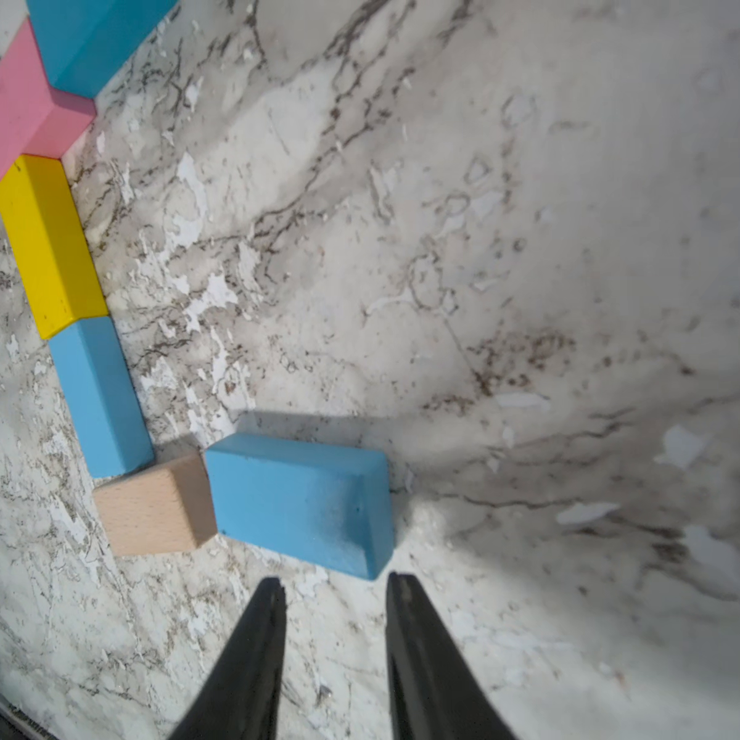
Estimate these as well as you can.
In the image, the tan block @ (x=153, y=507) is, relative to the spine light blue block @ (x=301, y=497), on the left.
Which way the pink block @ (x=25, y=119) moves to reach the spine light blue block @ (x=301, y=497), left or right in the image: right.
Considering only the image's vertical axis, the way the pink block @ (x=25, y=119) lies from the tan block @ (x=153, y=507) is up.
